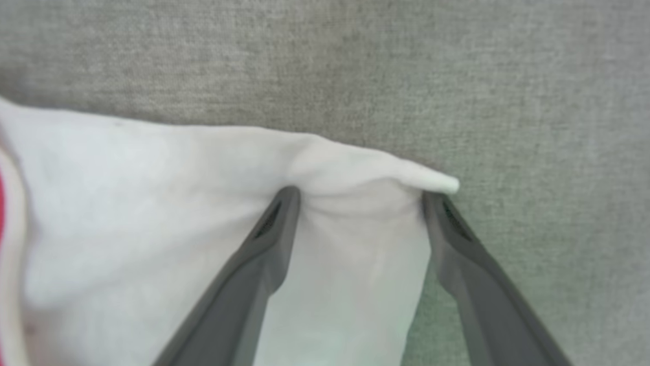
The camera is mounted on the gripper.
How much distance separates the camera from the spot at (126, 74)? Approximately 0.107m.
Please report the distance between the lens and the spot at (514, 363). Approximately 0.056m.
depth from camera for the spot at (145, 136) Approximately 0.106m.
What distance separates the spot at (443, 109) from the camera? Approximately 0.101m.
